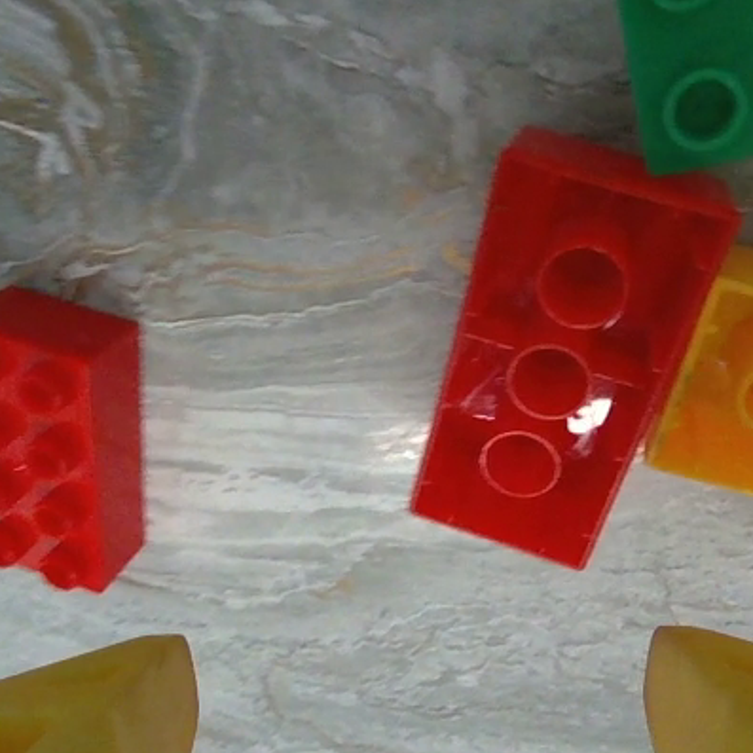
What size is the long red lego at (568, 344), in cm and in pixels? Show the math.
True span: about 6.4 cm
Opposite edges: (503, 541), (631, 156)
Span in the image = sqrt((631 - 503)^2 + (541 - 156)^2) = 406 px
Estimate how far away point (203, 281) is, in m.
0.145
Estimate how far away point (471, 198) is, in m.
0.124
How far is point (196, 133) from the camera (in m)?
0.131
